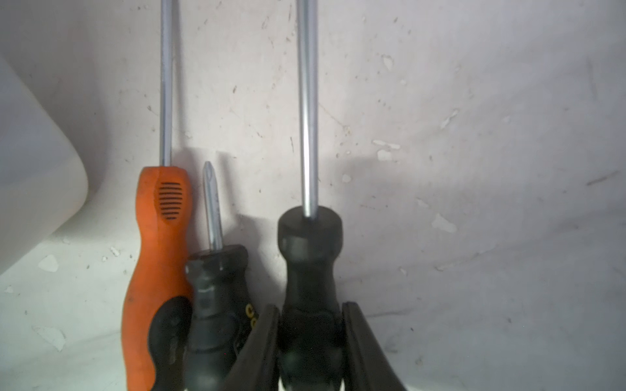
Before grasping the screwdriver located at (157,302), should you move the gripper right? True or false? false
